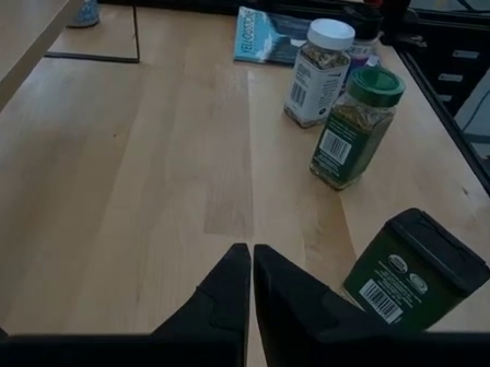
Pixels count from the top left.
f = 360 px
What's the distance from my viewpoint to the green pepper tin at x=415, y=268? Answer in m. roughly 0.211 m
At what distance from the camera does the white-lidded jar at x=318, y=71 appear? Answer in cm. roughly 36.1 cm
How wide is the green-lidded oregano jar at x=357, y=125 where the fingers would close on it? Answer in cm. roughly 5.2 cm
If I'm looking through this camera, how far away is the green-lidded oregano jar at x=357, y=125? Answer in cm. roughly 29.6 cm
